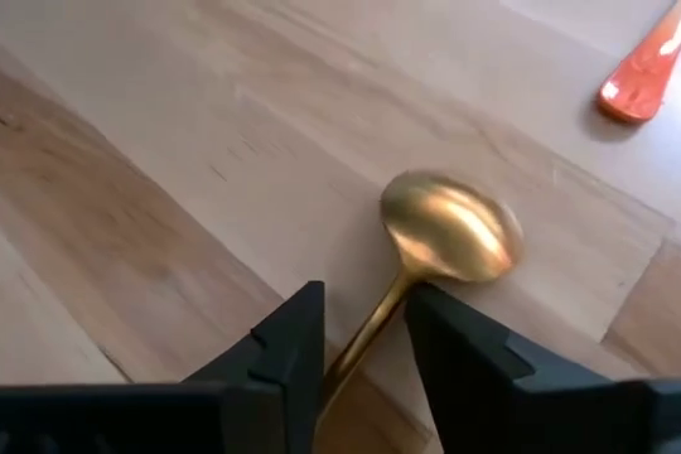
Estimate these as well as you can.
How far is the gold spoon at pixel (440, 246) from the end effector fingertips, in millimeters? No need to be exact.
22 mm.
